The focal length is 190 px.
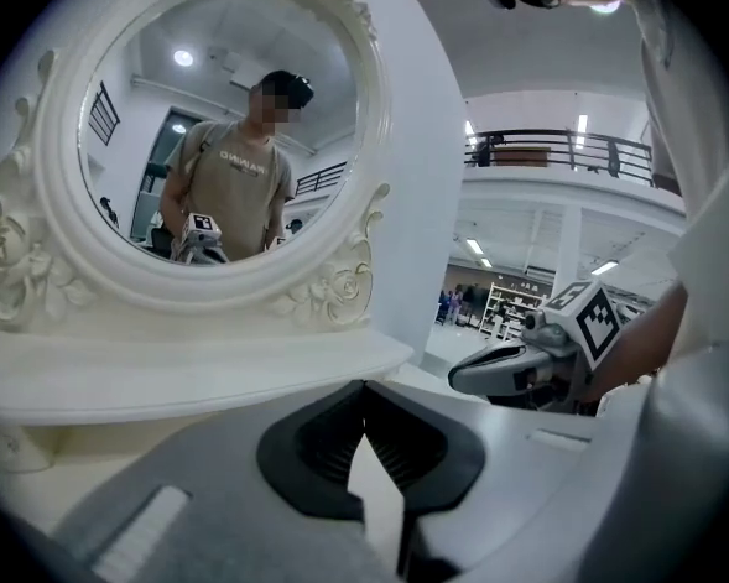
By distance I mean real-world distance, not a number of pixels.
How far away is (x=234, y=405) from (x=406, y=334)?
62.8cm

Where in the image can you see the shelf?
(178, 379)

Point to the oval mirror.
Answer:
(203, 125)

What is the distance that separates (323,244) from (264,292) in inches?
4.75

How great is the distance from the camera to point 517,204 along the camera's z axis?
7.213 feet

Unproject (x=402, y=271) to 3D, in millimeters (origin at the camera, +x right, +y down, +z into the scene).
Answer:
(116, -60, 555)

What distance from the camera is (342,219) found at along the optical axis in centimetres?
31.5

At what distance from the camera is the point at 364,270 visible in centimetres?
39.6

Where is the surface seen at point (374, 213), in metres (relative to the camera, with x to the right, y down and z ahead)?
(0.021, -0.162, 0.370)

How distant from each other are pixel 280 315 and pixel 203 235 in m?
0.163

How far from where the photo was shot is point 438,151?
1.869ft

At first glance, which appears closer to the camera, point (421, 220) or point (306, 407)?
point (306, 407)

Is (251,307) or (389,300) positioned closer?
(251,307)

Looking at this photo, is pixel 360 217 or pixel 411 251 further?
pixel 411 251

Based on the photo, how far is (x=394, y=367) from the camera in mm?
310

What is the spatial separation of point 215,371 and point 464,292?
558.5 centimetres

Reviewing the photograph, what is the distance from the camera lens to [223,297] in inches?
8.03

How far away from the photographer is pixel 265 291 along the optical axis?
0.809 ft

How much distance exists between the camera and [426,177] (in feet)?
1.754
